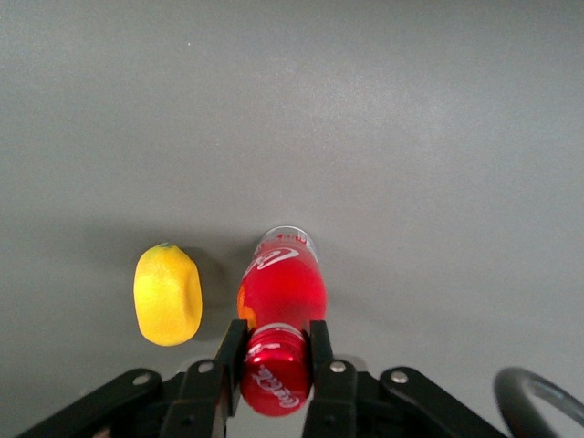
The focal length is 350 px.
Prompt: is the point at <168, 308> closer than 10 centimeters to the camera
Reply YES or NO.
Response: NO

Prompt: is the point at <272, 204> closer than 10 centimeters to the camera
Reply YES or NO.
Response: NO

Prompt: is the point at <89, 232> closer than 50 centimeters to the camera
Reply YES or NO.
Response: YES

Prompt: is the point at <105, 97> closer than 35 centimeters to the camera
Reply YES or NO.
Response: YES

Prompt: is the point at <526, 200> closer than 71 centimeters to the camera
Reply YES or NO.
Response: YES

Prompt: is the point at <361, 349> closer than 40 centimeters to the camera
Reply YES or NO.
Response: YES

